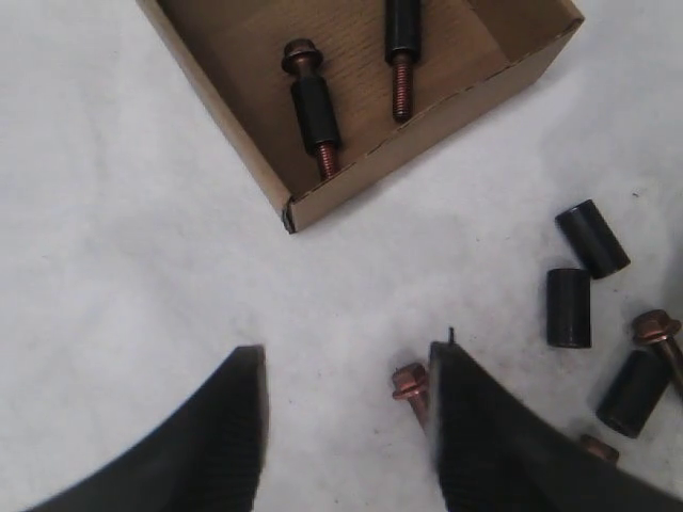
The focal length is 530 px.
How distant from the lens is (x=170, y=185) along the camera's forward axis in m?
0.263

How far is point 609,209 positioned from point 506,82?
8.4 cm

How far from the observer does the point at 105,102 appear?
27.0 centimetres

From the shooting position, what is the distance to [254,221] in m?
0.255

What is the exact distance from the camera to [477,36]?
27.8cm

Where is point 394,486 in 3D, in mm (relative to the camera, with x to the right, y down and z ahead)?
(23, 111, 231)

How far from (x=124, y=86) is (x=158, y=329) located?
0.410ft

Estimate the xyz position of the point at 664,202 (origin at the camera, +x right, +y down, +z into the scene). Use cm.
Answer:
(15.9, -1.5, 26.4)

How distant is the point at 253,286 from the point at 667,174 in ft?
0.698

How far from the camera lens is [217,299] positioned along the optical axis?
9.73 inches

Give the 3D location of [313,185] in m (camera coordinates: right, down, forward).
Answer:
(-0.014, -0.024, 0.258)

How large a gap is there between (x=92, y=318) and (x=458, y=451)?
0.675ft

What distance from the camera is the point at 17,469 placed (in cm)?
23.5

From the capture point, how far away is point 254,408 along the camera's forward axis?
10.1cm

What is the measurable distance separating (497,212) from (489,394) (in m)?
0.180

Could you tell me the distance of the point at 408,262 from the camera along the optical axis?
25.2cm

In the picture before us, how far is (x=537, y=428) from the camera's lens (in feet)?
0.264

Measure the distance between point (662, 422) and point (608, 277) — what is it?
0.224ft
